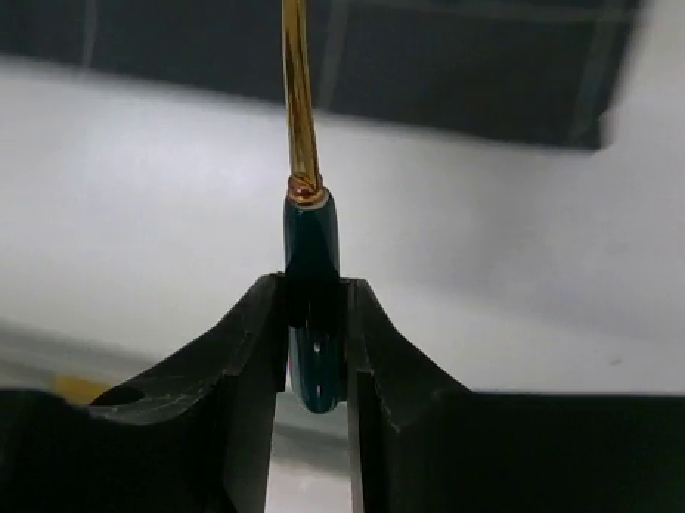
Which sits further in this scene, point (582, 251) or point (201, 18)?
point (582, 251)

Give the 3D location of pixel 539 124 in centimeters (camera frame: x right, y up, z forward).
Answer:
(7.5, 5.0, 21.8)

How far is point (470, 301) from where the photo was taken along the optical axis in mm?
272

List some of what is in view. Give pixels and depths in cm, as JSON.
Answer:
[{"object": "gold utensil", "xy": [295, 61], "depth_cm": 11.4}]

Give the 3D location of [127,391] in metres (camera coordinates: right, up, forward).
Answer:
(-0.028, -0.018, 0.077)

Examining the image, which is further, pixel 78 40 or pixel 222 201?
pixel 222 201

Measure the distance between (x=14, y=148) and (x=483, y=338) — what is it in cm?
23.7

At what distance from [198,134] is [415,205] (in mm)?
99

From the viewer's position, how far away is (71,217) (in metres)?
0.275

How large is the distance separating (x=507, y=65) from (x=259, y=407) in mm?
179

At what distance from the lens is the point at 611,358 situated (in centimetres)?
27.8

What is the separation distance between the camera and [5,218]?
28.0cm

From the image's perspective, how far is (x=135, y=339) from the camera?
30.8 centimetres

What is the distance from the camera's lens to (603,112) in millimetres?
214

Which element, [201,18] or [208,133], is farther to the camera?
[208,133]

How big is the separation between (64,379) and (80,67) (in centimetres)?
18.6

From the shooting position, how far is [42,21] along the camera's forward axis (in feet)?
0.727

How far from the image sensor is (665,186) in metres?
0.234
